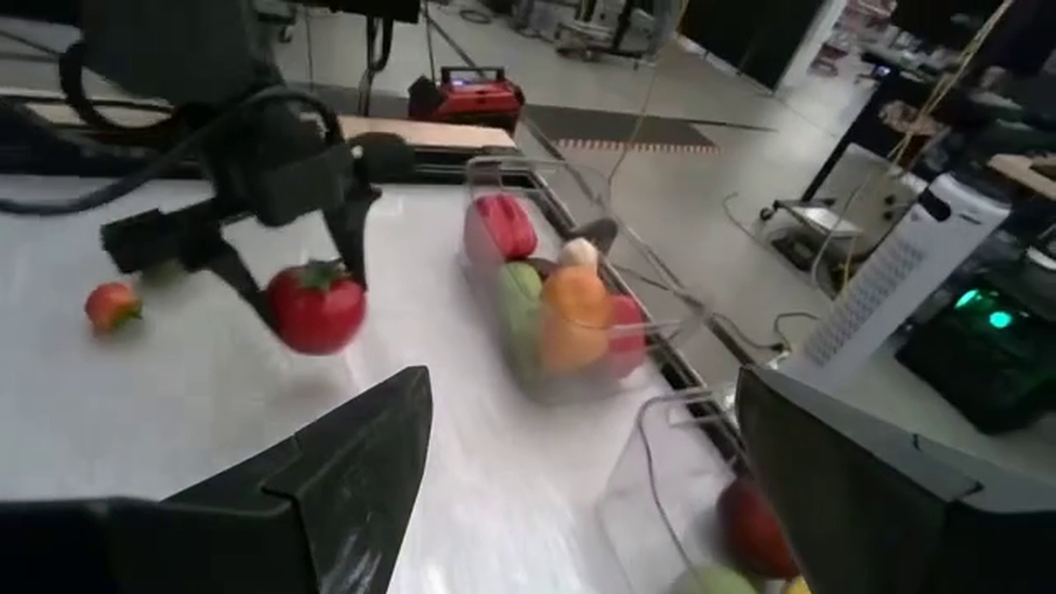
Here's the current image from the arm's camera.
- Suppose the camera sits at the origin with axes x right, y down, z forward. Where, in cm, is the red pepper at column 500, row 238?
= (-3.4, -6.4, 53.8)
